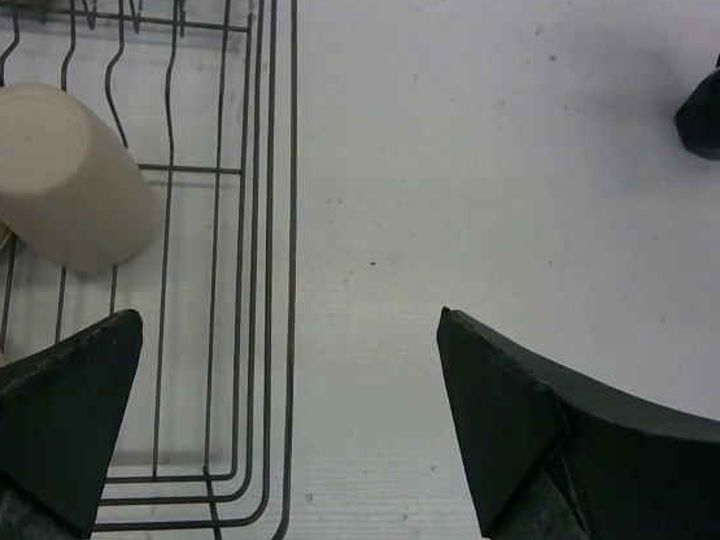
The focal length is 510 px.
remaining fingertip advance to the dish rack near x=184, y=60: 10.8 inches
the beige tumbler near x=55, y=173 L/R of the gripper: left
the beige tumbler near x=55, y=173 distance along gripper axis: 3.5 inches
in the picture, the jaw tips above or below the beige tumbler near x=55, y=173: below
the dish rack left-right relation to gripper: left
